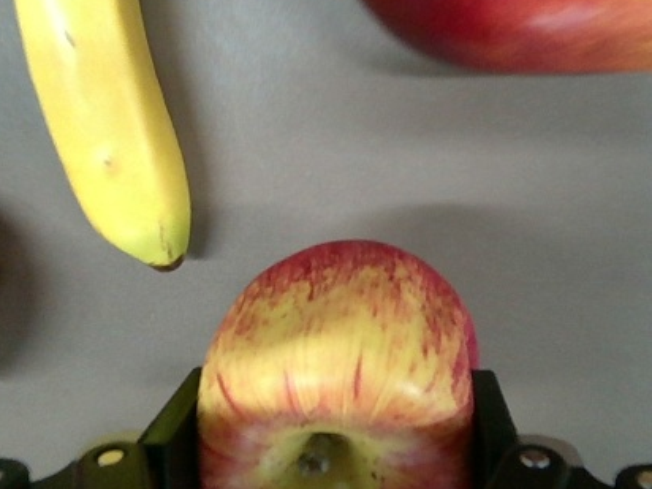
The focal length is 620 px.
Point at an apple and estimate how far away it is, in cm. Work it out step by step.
Location: (337, 396)
Endpoints: (198, 399), (472, 399)
Apparent span = 472 - 198 = 274 px
Actual span ≈ 5.8 cm
Distance = focal length × actual span / apparent span = 620 × 5.8 / 274 = 13.1 cm
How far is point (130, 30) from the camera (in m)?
0.193
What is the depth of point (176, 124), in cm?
22.4
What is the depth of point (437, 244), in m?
0.231
